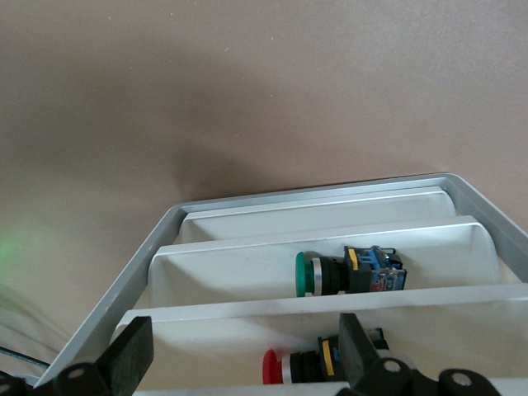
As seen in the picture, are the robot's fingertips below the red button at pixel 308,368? No.
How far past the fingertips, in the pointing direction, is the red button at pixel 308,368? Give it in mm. 14 mm in the pointing direction.
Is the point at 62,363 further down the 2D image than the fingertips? Yes.
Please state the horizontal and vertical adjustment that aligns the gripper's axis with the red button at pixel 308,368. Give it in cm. Go 3.4 cm right and 3.4 cm down.
